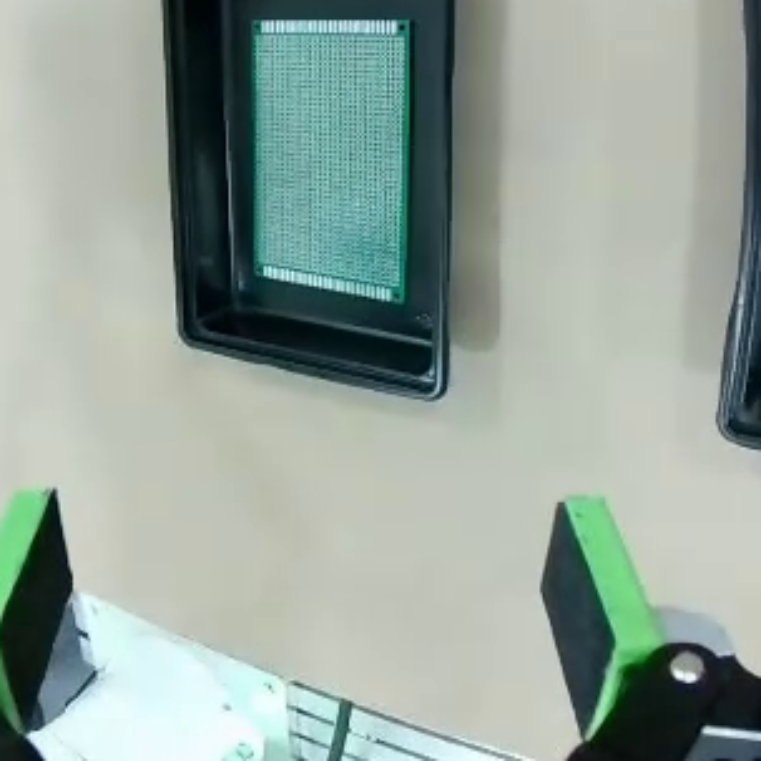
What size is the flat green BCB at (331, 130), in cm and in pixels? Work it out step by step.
True span ≈ 11.9 cm
Edge pixels: (331, 21), (331, 290)
Apparent span = 290 − 21 = 269 px
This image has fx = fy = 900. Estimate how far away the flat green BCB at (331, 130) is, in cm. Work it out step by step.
Distance from the camera = focal length × true span / apparent span = 900 × 11.9 / 269 = 39.8 cm
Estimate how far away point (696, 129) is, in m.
0.30
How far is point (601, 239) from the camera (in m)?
0.33
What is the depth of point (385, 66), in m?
0.36
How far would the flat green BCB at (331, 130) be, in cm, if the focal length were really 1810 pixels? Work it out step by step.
Distance from the camera = focal length × true span / apparent span = 1810 × 11.9 / 269 = 80.1 cm
